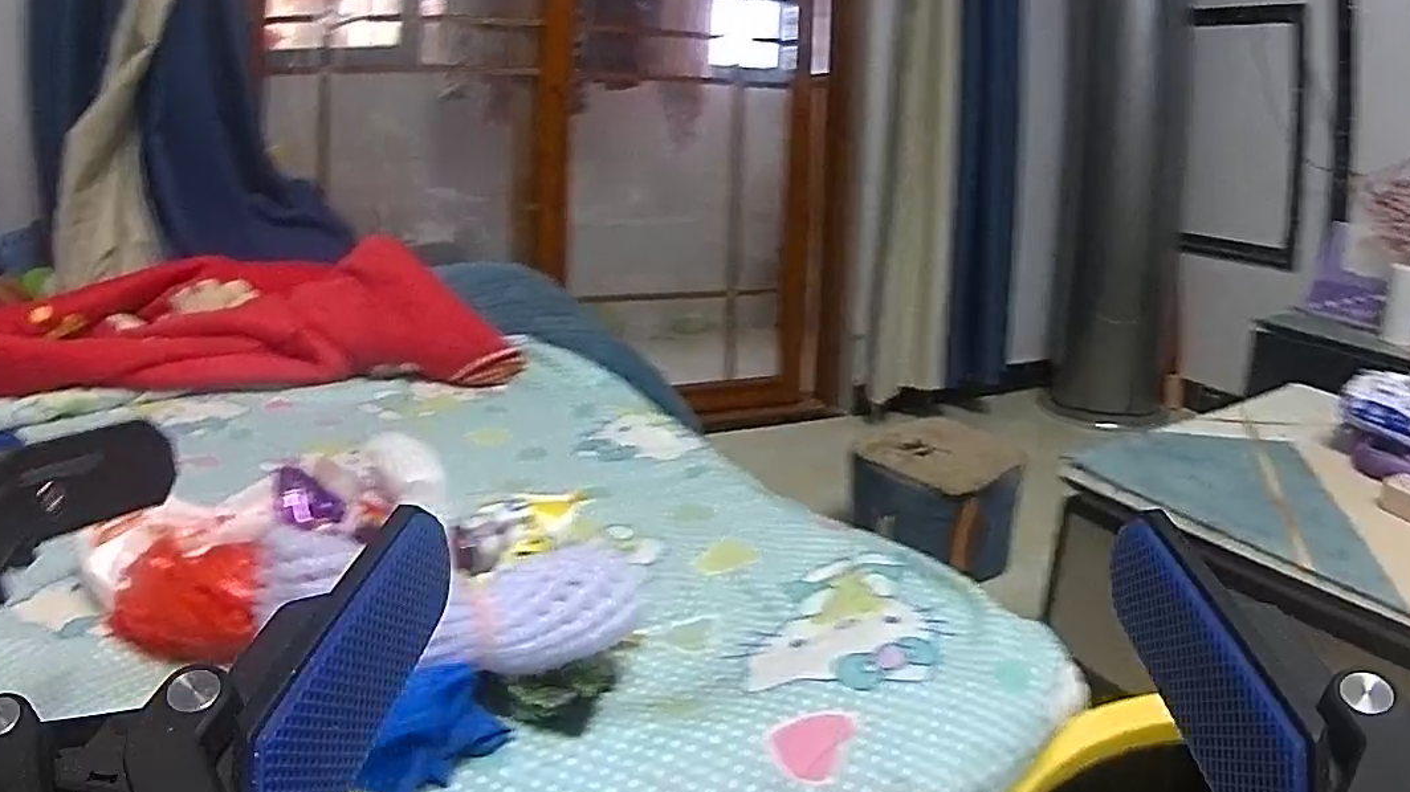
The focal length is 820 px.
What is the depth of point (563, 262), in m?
2.018
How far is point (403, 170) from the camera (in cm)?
183.0
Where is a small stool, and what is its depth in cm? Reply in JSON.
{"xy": [932, 478], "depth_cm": 136.7}
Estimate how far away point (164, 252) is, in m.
1.119
